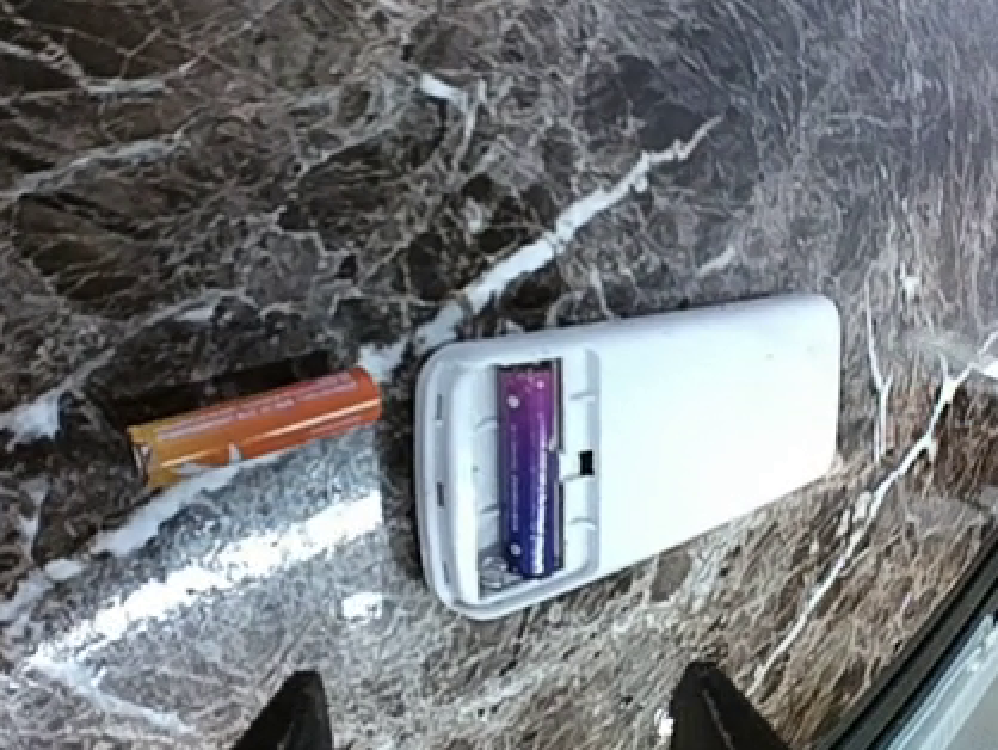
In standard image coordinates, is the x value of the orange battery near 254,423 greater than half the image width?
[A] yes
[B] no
[B]
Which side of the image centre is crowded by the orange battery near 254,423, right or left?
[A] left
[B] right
[A]
